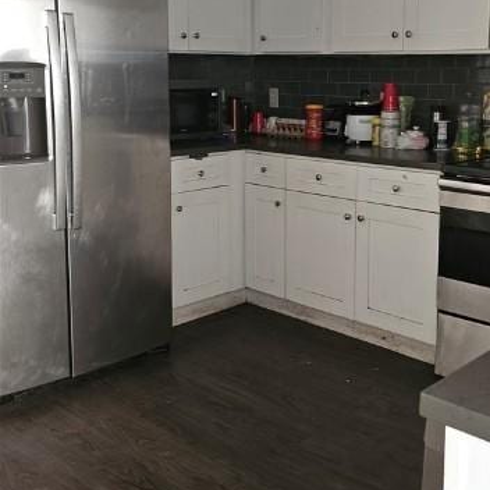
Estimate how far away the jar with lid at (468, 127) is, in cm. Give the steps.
Opposite edges: (468, 102), (465, 159)
Real span ≈ 28.0 cm
Span in pixels = √((468 − 465)² + (159 − 102)²) = 57 px
Focal length ≈ 770 px
Distance = focal length × real span ÷ span in pixels = 770 × 28.0 ÷ 57 = 378.2 cm
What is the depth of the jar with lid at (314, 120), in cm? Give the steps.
Opposite edges: (314, 103), (313, 141)
Real span ≈ 21.5 cm
Span in pixels = √((314 − 313)² + (141 − 103)²) = 38 px
Distance = focal length × real span ÷ span in pixels = 770 × 21.5 ÷ 38 = 435.7 cm
